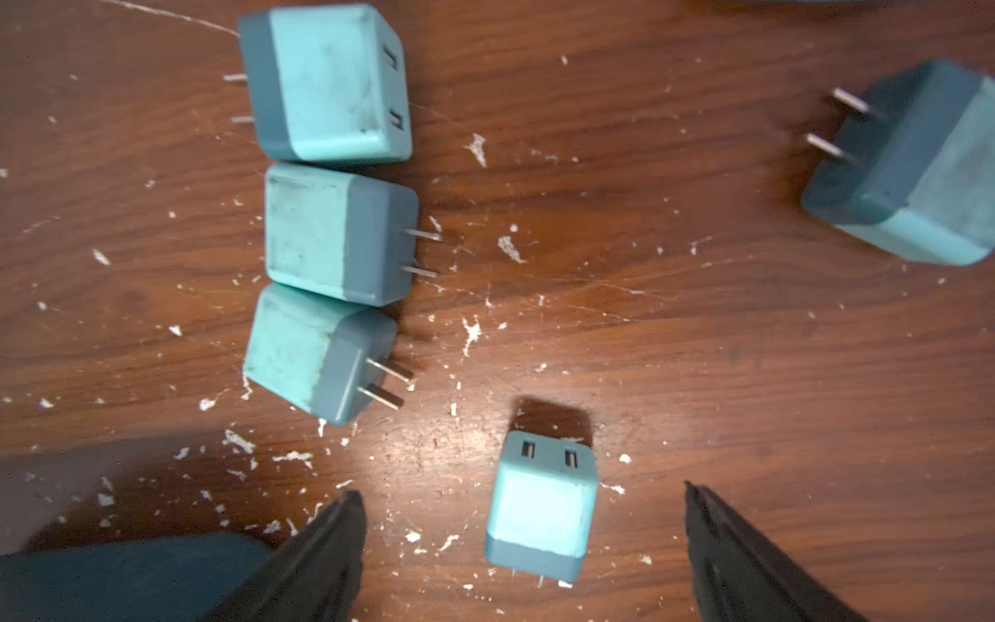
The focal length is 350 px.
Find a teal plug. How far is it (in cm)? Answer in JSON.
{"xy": [547, 469], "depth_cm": 13.6}
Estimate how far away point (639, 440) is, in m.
0.16
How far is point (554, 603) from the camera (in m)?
0.18
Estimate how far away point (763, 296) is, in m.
0.14
